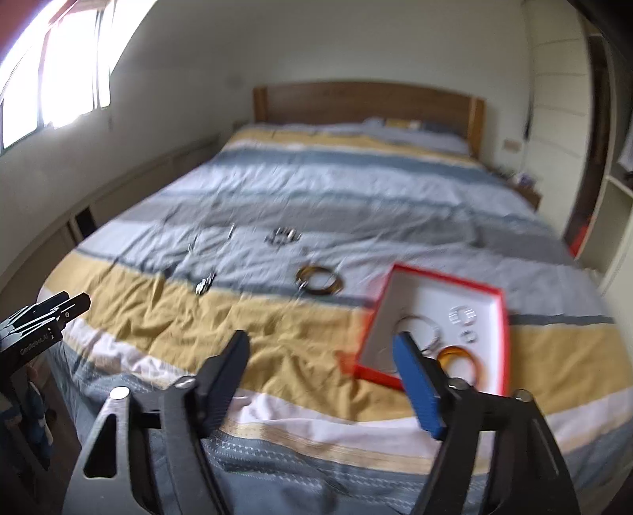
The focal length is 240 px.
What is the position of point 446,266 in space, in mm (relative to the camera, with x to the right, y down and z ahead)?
(245, -8, 440)

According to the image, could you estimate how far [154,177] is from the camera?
1366 millimetres

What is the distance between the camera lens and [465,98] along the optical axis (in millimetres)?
1253

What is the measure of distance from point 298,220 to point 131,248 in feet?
1.570

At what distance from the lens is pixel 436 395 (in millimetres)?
70

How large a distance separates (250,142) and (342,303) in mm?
1404

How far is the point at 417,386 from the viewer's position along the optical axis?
83 millimetres

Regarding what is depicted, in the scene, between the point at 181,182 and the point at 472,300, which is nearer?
the point at 472,300

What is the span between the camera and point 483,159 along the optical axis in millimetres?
1550

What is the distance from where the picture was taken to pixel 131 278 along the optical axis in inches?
16.94

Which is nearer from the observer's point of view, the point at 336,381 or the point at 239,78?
the point at 336,381

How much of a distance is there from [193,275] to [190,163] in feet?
5.854

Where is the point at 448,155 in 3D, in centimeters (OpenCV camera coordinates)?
(78.4, -71.7, 125.6)

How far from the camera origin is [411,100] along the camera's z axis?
139.8 centimetres

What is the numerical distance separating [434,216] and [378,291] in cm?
34.5

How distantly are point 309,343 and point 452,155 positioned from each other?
149.0cm

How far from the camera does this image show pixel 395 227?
1.846ft

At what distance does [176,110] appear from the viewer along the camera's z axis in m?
1.338

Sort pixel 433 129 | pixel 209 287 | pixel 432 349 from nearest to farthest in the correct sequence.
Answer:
pixel 432 349, pixel 209 287, pixel 433 129

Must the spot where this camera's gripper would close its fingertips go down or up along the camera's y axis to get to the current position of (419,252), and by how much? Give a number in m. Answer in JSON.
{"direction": "up", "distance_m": 0.074}

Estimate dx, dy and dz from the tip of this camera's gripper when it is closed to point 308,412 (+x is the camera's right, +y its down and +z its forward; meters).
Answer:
(-0.017, 0.127, 0.117)

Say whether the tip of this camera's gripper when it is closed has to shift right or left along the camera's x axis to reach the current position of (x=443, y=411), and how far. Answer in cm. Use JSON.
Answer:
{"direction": "right", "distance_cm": 4.0}

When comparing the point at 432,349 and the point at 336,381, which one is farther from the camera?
the point at 432,349

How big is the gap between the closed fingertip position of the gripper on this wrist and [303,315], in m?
0.235

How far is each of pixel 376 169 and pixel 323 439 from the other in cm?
97.7

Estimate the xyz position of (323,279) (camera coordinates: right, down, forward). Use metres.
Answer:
(0.001, 0.016, 0.431)

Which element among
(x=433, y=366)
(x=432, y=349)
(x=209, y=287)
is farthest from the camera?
(x=209, y=287)
